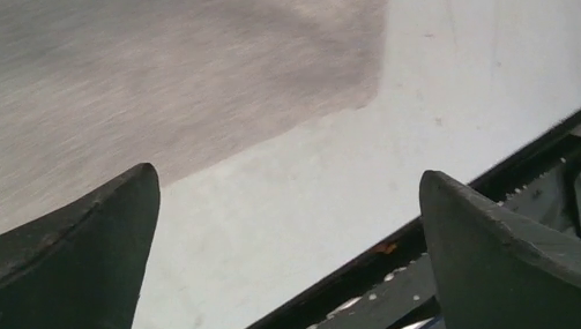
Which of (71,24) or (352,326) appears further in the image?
(352,326)

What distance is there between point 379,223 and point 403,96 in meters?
0.09

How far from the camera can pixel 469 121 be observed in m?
0.34

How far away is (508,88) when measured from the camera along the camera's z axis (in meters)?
0.34

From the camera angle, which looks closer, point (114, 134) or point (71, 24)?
point (71, 24)

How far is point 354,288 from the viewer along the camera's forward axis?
0.34m

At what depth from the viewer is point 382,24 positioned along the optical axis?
0.28 m

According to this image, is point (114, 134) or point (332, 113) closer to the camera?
point (114, 134)

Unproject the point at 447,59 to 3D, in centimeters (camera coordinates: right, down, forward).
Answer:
(10.0, -6.7, 31.2)

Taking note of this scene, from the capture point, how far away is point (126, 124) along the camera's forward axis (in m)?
0.25

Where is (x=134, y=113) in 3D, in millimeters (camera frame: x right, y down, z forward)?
(-78, -26, 247)

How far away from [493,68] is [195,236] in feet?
0.73

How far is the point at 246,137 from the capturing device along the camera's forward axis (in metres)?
0.28

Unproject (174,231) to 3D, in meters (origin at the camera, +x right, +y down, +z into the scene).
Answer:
(-0.064, 0.037, 0.278)

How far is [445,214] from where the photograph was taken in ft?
0.41

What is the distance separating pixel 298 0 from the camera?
0.26m

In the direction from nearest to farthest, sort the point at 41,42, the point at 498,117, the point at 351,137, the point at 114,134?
the point at 41,42
the point at 114,134
the point at 351,137
the point at 498,117

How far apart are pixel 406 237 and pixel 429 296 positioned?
5.7cm

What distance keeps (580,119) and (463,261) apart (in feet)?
1.08

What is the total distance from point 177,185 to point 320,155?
0.09 m

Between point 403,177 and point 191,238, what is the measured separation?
0.466ft

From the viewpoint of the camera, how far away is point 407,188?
33.3 centimetres

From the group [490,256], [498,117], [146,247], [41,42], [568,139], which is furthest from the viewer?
[568,139]
